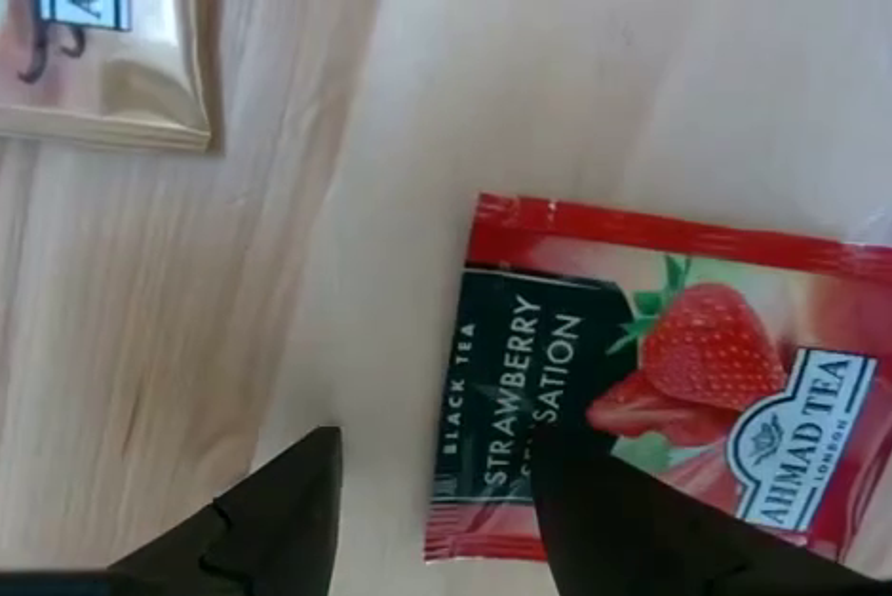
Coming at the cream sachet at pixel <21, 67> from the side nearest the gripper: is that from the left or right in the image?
Right
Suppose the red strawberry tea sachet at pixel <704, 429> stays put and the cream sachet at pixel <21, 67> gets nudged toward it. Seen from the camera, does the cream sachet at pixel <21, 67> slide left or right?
Right
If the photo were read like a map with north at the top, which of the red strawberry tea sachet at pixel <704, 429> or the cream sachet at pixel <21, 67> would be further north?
The cream sachet
